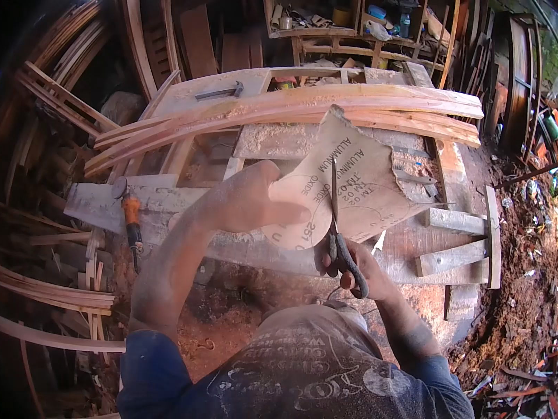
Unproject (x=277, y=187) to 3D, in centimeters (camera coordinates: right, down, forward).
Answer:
(-0.1, -2.2, 22.4)

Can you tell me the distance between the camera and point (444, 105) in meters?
0.575

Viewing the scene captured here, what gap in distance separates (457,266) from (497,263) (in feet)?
0.553

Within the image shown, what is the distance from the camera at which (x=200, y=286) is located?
53.48 inches

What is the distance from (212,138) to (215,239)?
141.9 centimetres

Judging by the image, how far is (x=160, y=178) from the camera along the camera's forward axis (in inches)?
30.29

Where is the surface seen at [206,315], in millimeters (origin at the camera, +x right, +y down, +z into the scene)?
(-518, 723, 1291)

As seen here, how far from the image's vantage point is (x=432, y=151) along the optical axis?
25.12 inches

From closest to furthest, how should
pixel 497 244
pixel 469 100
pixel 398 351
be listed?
pixel 398 351, pixel 497 244, pixel 469 100

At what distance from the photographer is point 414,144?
26.36 inches

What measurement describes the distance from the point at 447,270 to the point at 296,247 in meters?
0.527

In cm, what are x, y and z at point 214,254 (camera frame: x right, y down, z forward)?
(-18.6, 12.8, 58.6)

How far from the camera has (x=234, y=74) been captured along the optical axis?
102.2 cm

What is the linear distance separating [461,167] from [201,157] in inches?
72.61

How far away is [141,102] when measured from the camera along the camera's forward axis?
1957 millimetres

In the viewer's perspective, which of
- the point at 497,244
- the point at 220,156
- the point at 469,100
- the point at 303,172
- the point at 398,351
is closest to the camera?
the point at 303,172

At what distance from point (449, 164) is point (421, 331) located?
2.013ft

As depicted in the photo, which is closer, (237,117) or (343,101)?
(343,101)

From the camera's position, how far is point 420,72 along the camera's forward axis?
768mm

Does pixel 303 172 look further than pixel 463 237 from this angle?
No

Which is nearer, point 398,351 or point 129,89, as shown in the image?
point 398,351

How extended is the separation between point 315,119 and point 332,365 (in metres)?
0.692

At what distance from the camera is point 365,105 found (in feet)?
2.108
